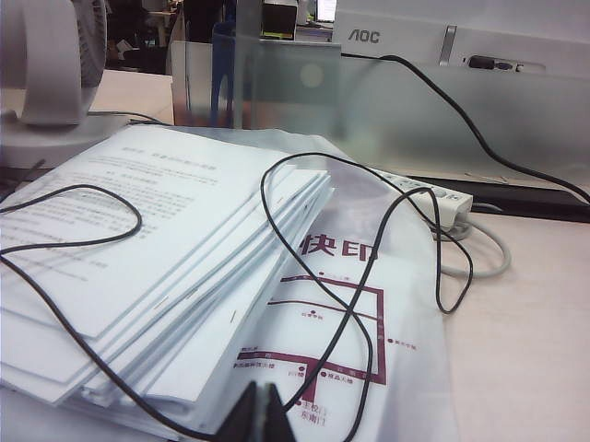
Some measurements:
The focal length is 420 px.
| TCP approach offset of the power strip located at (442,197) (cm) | 38.0 |
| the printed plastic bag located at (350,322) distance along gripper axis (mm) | 169 |
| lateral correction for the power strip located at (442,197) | right |
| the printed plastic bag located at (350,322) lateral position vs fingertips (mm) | right by 43 |
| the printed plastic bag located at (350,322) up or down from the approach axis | down |
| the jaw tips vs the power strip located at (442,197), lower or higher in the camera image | lower |
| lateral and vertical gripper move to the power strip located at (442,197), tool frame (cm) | right by 16.9 and down by 13.3 |
